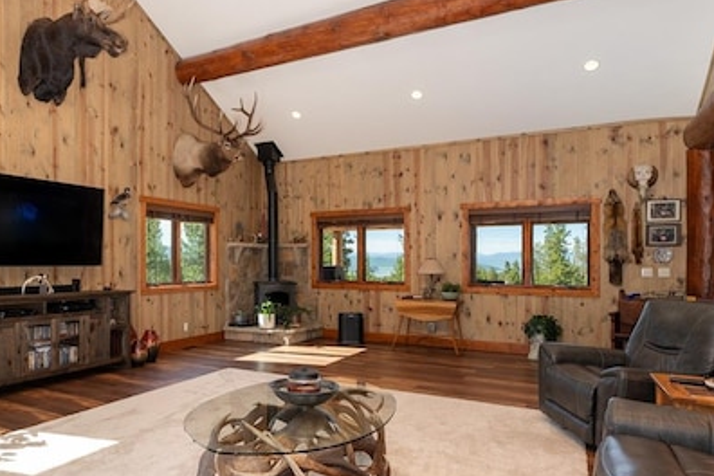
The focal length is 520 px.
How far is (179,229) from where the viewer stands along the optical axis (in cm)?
710

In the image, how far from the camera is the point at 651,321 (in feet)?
12.9

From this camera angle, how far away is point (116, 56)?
580 cm

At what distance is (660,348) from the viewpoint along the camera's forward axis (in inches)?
151

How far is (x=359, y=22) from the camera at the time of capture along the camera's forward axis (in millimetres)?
5777

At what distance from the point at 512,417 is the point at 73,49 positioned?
533cm

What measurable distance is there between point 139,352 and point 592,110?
6.11 m

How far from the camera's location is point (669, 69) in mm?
6185

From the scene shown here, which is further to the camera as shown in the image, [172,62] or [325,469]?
[172,62]

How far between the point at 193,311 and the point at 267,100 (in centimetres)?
321

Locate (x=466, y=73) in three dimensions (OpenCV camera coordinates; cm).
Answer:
(124, -194, 655)

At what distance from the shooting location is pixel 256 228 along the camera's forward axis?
28.4 feet

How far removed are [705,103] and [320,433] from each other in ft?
15.9

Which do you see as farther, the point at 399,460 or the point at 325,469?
the point at 399,460

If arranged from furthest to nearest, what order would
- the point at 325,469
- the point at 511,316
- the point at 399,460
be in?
the point at 511,316 > the point at 399,460 > the point at 325,469

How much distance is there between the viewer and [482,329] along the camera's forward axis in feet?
24.5

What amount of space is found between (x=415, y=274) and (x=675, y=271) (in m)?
3.07

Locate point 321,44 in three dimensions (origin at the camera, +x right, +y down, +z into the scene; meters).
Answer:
(-0.43, -2.17, 5.99)

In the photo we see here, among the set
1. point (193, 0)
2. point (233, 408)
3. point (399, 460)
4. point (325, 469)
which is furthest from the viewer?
point (193, 0)

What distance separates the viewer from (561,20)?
5.77 meters

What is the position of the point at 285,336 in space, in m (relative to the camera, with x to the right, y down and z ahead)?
(-1.04, 1.41, 7.33)

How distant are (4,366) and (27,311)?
571 mm
